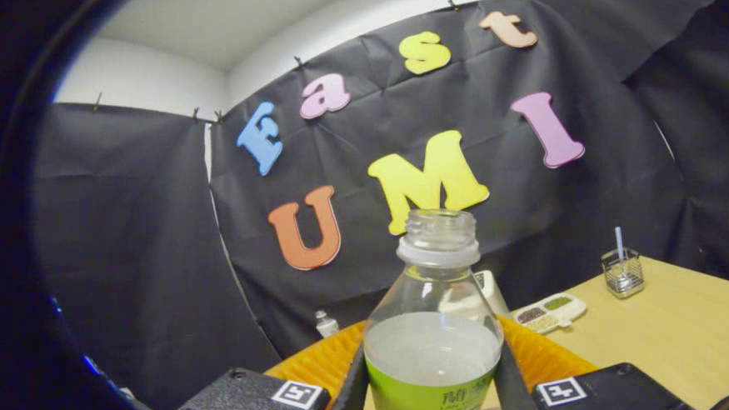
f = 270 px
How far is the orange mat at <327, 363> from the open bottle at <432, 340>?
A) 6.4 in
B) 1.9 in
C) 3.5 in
B
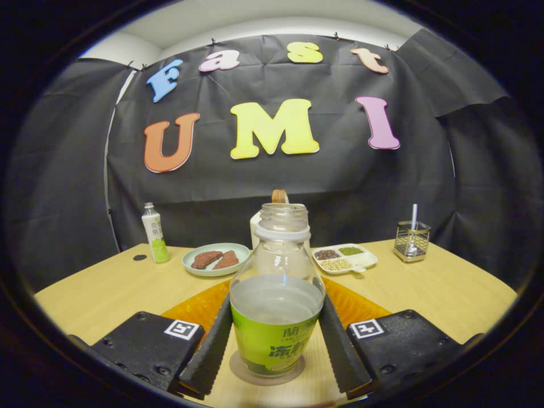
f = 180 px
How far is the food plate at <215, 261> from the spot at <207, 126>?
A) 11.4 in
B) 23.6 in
B
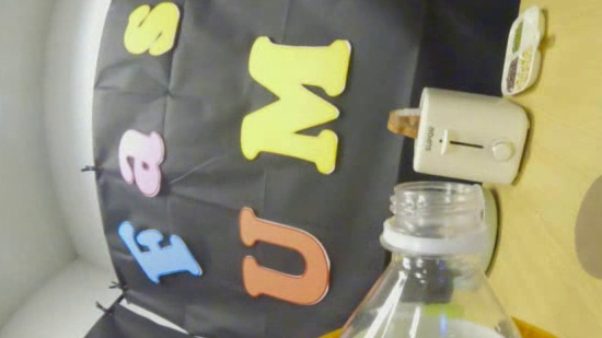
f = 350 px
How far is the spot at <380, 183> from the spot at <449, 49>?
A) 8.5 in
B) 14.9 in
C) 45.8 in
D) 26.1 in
B
